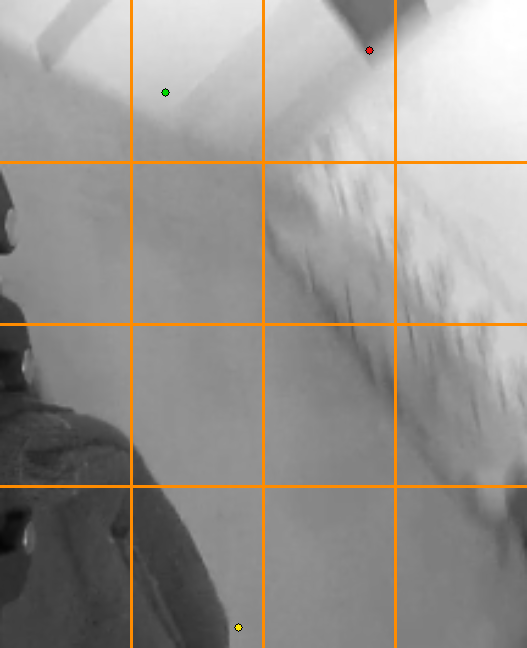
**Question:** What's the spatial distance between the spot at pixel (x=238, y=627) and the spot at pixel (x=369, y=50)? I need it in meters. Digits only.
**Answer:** 1.68

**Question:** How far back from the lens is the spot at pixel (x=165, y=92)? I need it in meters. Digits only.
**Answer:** 1.48

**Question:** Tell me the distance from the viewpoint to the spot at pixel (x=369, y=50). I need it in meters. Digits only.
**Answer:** 1.71

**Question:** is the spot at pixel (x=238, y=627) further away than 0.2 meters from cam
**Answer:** yes

